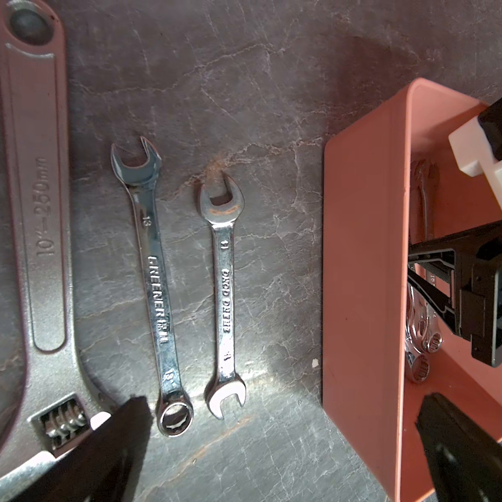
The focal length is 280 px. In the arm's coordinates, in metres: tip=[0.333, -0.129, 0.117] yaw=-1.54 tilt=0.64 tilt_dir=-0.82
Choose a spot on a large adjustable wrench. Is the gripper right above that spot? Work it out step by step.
Large adjustable wrench: pixel (63, 408)
Spot straight below the gripper: (207, 321)
Gap right in the image ≈ -0.076 m
Gap up in the image ≈ -0.029 m
Image right, in the arm's axes = (cos(yaw), sin(yaw)) = (cos(-1.54), sin(-1.54)) = (0.031, -1.000)
Image up, in the arm's axes = (-sin(yaw), cos(yaw)) = (1.000, 0.031)
Move = gap right × image right + gap up × image up = -0.076 × (0.031, -1.000) + (-0.029) × (1.000, 0.031) = (-0.031, 0.075) m
Goal = tip + move = (0.333, -0.129) + (-0.031, 0.075) = (0.302, -0.054) m
Length of the move = √((-0.031)² + 0.075²) = 0.081 m
Lined up (within 0.02 m)? 0.081 ≥ 0.02, so no
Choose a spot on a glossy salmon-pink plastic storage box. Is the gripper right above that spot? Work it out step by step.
Glossy salmon-pink plastic storage box: pixel (370, 400)
Spot straight below the gripper: (207, 321)
Gap right in the image ≈ 0.085 m
Gap up in the image ≈ -0.043 m
Image right, in the arm's axes = (cos(yaw), sin(yaw)) = (cos(-1.54), sin(-1.54)) = (0.031, -1.000)
Image up, in the arm's axes = (-sin(yaw), cos(yaw)) = (1.000, 0.031)
Move = gap right × image right + gap up × image up = 0.085 × (0.031, -1.000) + (-0.043) × (1.000, 0.031) = (-0.040, -0.086) m
Goal = tip + move = (0.333, -0.129) + (-0.040, -0.086) = (0.293, -0.215) m
Length of the move = √((-0.040)² + (-0.086)²) = 0.095 m
Lined up (within 0.02 m)? 0.095 ≥ 0.02, so no
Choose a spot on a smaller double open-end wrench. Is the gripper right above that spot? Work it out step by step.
Smaller double open-end wrench: pixel (225, 384)
Spot straight below the gripper: (207, 321)
Gap right in the image ≈ 0.011 m
Gap up in the image ≈ -0.041 m
Image right, in the arm's axes = (cos(yaw), sin(yaw)) = (cos(-1.54), sin(-1.54)) = (0.031, -1.000)
Image up, in the arm's axes = (-sin(yaw), cos(yaw)) = (1.000, 0.031)
Move = gap right × image right + gap up × image up = 0.011 × (0.031, -1.000) + (-0.041) × (1.000, 0.031) = (-0.041, -0.012) m
Goal = tip + move = (0.333, -0.129) + (-0.041, -0.012) = (0.292, -0.141) m
Length of the move = √((-0.041)² + (-0.012)²) = 0.043 m
Lined up (within 0.02 m)? 0.043 ≥ 0.02, so no
